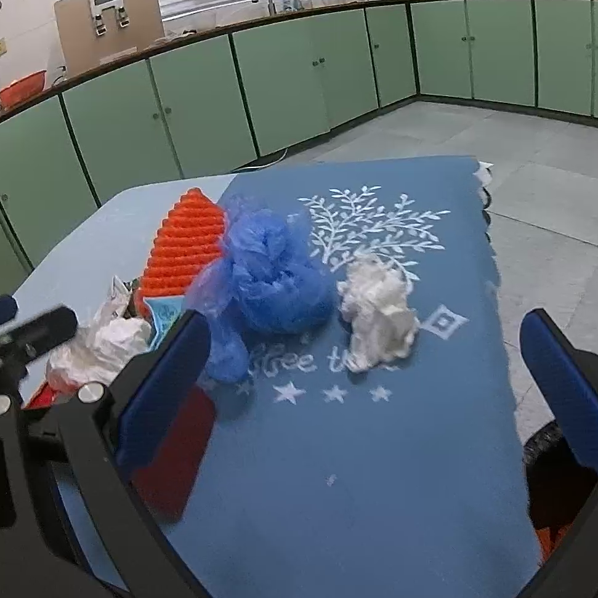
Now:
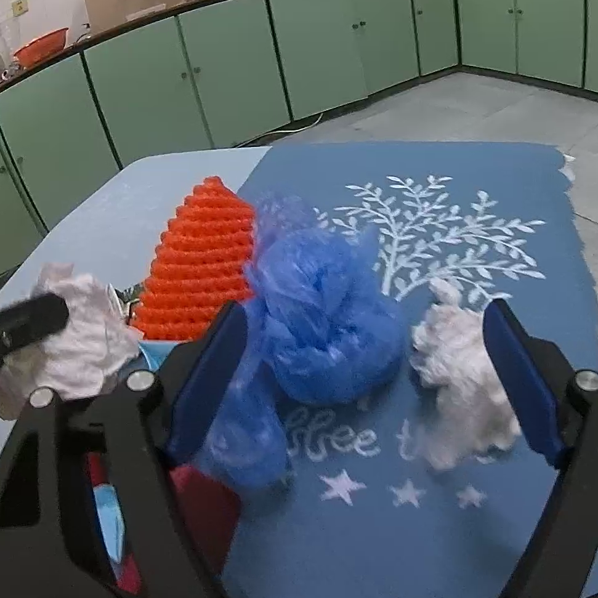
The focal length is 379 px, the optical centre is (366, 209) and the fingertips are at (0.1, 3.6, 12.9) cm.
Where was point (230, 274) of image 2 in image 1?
[208, 253]
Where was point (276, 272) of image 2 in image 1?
[238, 236]
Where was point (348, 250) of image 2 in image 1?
[286, 223]
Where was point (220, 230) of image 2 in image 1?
[201, 223]
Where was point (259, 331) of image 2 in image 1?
[228, 279]
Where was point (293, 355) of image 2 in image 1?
[249, 286]
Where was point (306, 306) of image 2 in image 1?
[257, 254]
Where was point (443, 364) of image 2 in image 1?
[352, 295]
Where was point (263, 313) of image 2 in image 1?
[231, 265]
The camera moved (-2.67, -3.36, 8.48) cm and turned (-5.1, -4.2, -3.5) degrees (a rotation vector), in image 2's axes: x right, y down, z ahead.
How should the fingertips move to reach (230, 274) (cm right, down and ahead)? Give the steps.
In image 1: (208, 253)
Lens distortion: small
Corrected for the turn = (208, 253) rotated by (5.1, 4.2, 3.5) degrees = (239, 210)
Parallax in y = 210 − 274 = -64 px
Pixels from centre = 210 − 209 = 1 px
Depth = (focal length × move down − pixels from centre × move ahead) / parallax = (379 × (-3.36) − 1 × 8.48) / (-64) = (-1273.44 − 8.48) / (-64) = -1281.92 / (-64) = 20.0 cm
Right of the camera ≈ -7.6 cm
Down from the camera ≈ 3.6 cm
From the fingertips = (right, down, depth) − fingertips = (-7.6, 3.6, 20.0) − (0.1, 3.6, 12.9) = (-7.7, 0.0, 7.1) cm
Is that point where the fingertips would close? no
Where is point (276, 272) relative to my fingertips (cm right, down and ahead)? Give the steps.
In image 1: (238, 236)
Lens distortion: small
Corrected for the turn = (238, 236) rotated by (5.1, 4.2, 3.5) degrees = (268, 195)
Parallax in y = 195 − 272 = -77 px
Pixels from centre = 195 − 209 = -14 px
Depth = (focal length × move down − pixels from centre × move ahead) / parallax = (379 × (-3.36) − (-14) × 8.48) / (-77) = (-1273.44 − (-118.72)) / (-77) = -1154.72 / (-77) = 15.0 cm
Right of the camera ≈ -3.7 cm
Down from the camera ≈ 2.5 cm
From the fingertips = (right, down, depth) − fingertips = (-3.7, 2.5, 15.0) − (0.1, 3.6, 12.9) = (-3.8, -1.1, 2.1) cm
Is that point where the fingertips would close? no
